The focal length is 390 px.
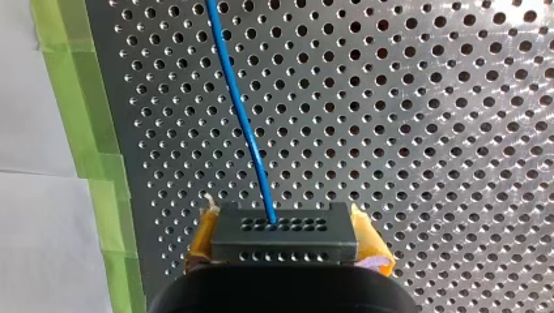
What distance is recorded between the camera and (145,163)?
0.369 meters

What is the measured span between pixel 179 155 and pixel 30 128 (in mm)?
145

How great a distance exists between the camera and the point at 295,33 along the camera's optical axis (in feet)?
0.995

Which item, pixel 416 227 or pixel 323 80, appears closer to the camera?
pixel 323 80

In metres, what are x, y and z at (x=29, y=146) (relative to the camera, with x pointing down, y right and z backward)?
(-0.020, -0.239, -0.379)

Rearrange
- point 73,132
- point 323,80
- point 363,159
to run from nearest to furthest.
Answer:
point 323,80, point 363,159, point 73,132

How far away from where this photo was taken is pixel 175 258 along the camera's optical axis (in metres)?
0.404

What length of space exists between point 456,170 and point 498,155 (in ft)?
0.107

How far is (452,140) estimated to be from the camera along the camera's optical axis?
31.6 centimetres

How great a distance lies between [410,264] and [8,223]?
1.384ft

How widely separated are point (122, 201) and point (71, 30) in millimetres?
160

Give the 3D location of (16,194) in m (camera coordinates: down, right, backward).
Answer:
(0.028, -0.270, -0.406)

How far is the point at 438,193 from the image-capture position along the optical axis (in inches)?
13.20

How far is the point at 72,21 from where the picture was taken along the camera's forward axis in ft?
1.070

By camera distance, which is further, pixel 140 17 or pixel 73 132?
pixel 73 132

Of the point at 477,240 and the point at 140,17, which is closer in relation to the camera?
the point at 140,17

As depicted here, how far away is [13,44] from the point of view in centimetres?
34.2

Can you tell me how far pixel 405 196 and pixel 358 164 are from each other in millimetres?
50

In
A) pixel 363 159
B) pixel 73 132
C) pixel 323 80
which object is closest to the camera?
pixel 323 80

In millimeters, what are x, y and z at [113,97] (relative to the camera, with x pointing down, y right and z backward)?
(-62, -145, -346)

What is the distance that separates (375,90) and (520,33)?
0.106 meters

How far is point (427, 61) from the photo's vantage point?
0.297 meters

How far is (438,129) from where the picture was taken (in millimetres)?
315
